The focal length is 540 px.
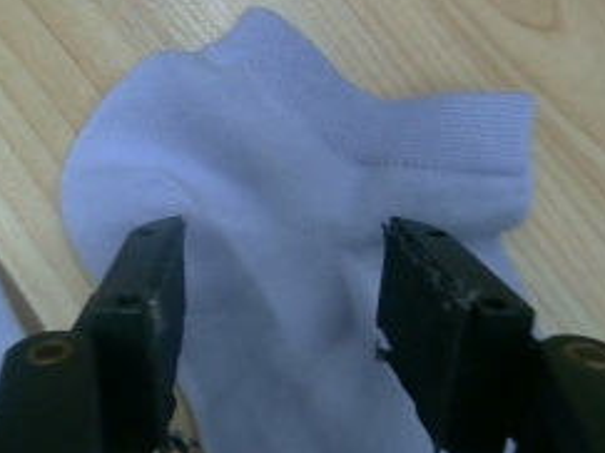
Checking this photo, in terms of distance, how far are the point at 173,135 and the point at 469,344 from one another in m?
0.077

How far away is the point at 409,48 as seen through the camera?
0.452 feet

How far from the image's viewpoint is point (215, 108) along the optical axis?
122 millimetres

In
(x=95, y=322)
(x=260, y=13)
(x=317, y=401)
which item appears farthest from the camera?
(x=260, y=13)

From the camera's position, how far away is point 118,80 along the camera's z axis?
120 millimetres

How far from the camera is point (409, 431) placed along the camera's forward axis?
0.336 feet

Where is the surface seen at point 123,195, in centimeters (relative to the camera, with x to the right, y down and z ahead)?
(-4.0, -0.7, 11.7)

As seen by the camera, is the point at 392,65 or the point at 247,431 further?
the point at 392,65

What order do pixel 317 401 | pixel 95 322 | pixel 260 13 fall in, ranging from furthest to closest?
pixel 260 13 > pixel 317 401 > pixel 95 322

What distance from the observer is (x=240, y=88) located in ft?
0.413

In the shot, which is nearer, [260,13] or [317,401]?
[317,401]

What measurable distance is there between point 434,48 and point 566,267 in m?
0.062

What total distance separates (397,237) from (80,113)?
0.074 meters

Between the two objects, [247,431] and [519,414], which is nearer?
[519,414]

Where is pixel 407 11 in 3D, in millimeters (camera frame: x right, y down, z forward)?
(25, -53, 139)

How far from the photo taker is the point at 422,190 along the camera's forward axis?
11.3 centimetres

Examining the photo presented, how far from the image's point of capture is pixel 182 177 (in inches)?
4.30

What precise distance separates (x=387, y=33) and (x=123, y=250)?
88 mm

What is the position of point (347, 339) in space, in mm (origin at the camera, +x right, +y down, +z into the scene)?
(8, 21, 103)

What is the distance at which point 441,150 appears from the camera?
11.8 centimetres

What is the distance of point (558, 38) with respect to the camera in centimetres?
14.7

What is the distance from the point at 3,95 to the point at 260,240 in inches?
2.66
